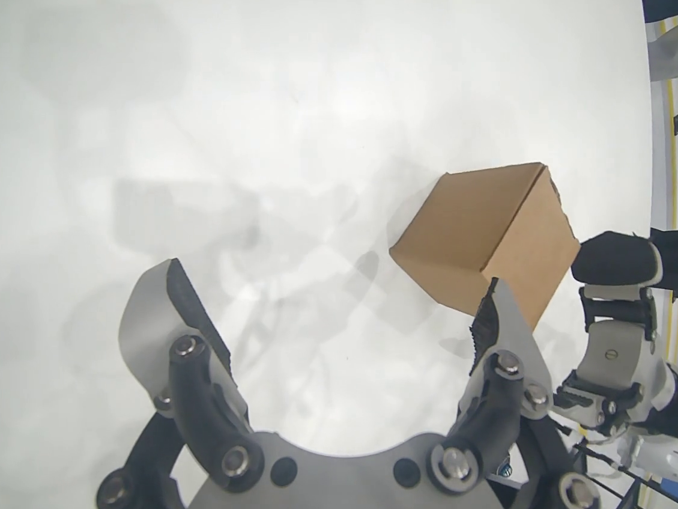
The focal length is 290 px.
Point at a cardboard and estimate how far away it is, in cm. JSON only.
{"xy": [500, 223], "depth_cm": 16.2}
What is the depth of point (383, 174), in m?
0.203
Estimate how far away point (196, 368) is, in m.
0.075
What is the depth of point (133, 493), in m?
0.062
